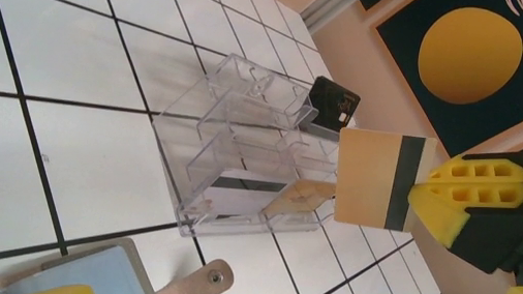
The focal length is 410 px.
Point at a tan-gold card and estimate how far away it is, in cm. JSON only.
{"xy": [370, 177], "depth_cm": 25.2}
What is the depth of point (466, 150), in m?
0.742
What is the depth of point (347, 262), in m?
0.484
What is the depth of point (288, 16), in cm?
77.8
